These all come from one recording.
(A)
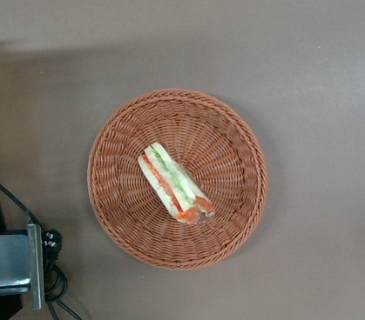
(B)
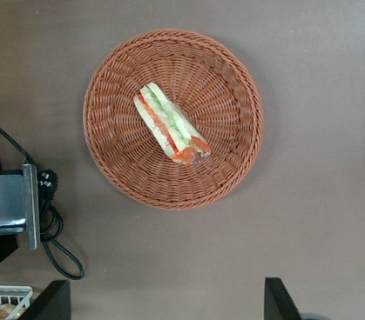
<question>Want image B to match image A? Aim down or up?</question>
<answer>Up</answer>
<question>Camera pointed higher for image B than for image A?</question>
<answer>No</answer>
